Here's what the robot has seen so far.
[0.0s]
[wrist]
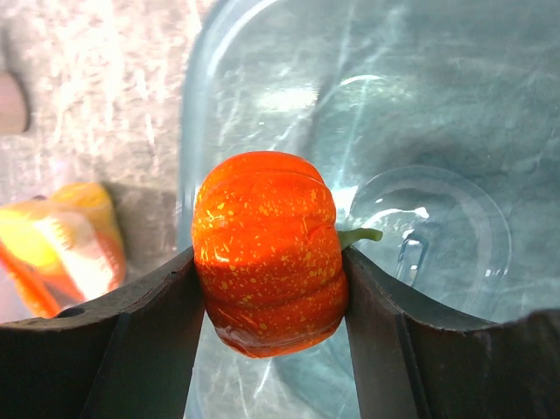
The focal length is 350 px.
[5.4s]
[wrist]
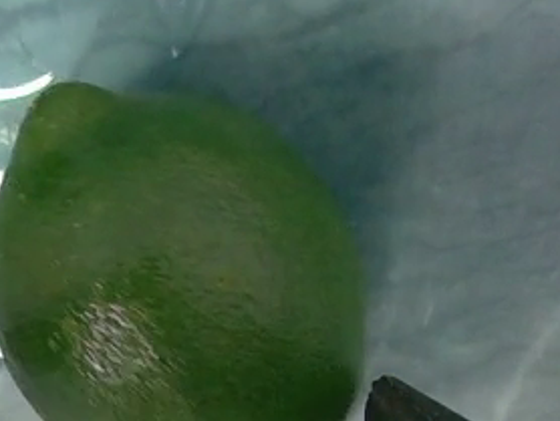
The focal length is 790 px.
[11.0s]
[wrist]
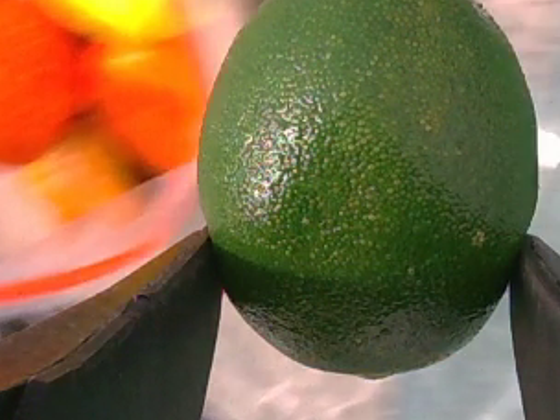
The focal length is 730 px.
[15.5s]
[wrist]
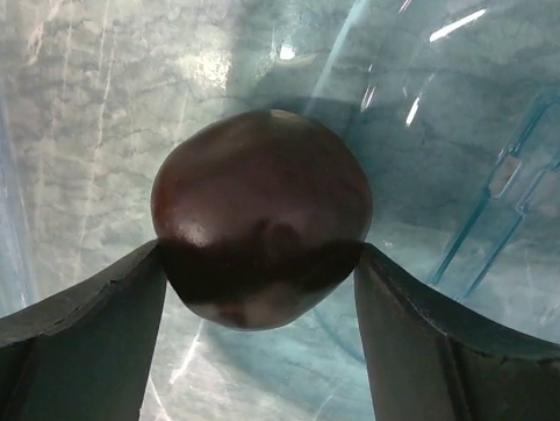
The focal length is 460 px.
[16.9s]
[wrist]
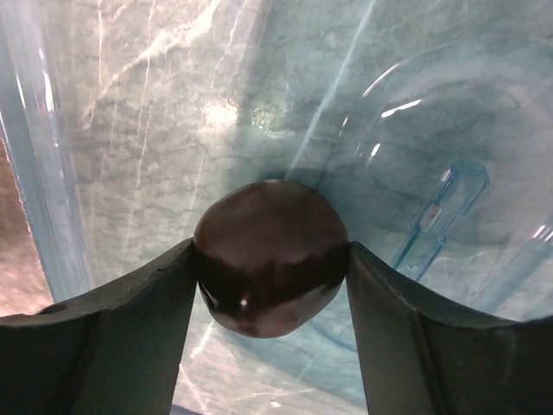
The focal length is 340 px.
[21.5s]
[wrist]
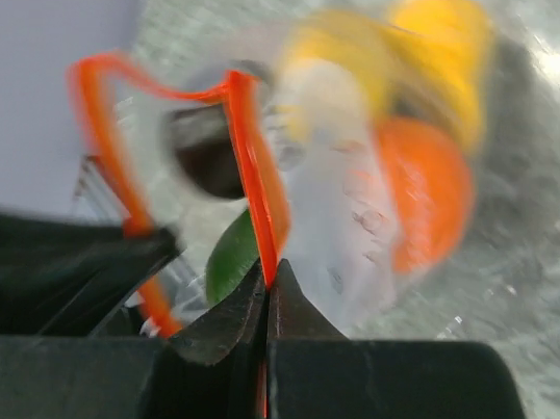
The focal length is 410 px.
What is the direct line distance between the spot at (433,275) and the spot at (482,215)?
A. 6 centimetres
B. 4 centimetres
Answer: A. 6 centimetres
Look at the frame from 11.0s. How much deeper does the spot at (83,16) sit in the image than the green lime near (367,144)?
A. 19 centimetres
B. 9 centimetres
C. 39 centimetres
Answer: A. 19 centimetres
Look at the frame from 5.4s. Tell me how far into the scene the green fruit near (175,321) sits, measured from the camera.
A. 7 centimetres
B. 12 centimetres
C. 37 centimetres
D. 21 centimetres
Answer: B. 12 centimetres
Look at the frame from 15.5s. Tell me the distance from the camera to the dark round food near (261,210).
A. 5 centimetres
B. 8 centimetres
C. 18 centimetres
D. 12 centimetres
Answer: D. 12 centimetres
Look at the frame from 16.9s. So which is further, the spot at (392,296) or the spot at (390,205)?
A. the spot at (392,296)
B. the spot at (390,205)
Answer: B. the spot at (390,205)
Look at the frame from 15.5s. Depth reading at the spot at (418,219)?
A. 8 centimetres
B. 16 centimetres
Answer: B. 16 centimetres
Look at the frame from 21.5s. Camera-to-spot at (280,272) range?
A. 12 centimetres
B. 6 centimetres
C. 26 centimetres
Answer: A. 12 centimetres
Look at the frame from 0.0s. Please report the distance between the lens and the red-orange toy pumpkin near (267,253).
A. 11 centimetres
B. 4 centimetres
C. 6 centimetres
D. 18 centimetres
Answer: A. 11 centimetres
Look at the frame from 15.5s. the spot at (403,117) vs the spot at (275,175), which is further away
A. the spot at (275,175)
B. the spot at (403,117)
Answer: B. the spot at (403,117)
